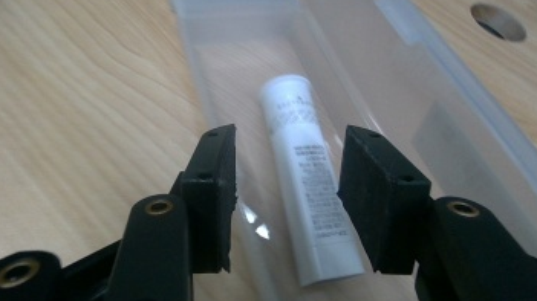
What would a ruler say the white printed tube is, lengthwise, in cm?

Approximately 9.5 centimetres.

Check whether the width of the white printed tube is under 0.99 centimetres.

Nope.

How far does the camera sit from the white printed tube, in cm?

Approximately 12.6 centimetres.

